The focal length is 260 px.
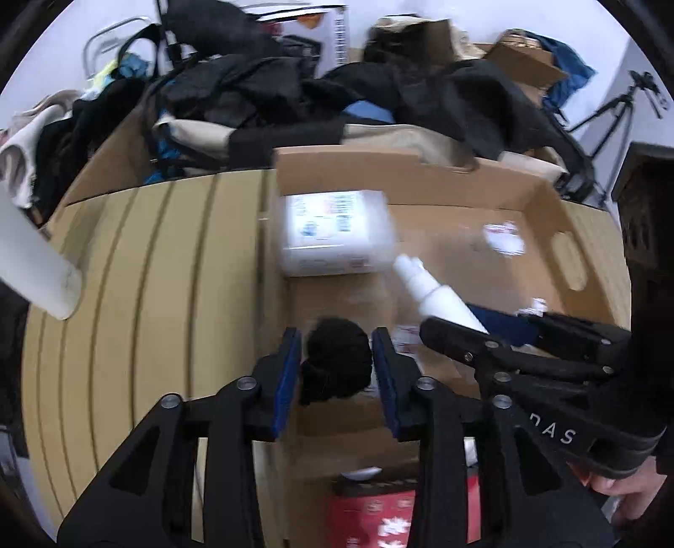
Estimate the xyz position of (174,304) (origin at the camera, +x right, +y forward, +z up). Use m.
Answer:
(-0.135, 0.187, -0.030)

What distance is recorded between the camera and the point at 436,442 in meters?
0.051

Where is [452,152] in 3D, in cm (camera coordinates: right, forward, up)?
(16.5, 31.2, 16.2)

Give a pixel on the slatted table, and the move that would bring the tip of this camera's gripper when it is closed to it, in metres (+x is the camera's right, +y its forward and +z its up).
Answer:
[148,295], offset (-0.166, 0.057, 0.010)

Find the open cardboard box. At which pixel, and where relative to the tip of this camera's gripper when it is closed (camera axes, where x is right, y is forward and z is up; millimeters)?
(421,177), offset (81, 90, 119)

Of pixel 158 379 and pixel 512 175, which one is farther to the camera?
pixel 512 175

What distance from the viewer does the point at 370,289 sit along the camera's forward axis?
8.21 inches

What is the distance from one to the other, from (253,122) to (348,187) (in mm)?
217

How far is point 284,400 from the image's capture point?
7.7cm

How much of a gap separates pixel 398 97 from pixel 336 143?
25.3 cm

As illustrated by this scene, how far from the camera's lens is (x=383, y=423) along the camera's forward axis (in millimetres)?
159

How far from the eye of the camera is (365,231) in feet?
0.594

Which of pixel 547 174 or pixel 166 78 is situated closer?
pixel 166 78

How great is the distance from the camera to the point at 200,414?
0.064m

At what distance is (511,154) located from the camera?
317 millimetres

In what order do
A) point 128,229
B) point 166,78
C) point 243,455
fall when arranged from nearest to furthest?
point 243,455
point 128,229
point 166,78

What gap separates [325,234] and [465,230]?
0.161 m

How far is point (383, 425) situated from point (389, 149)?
8.42 inches

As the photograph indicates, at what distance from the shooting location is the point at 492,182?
0.758 feet

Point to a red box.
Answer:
(379, 519)
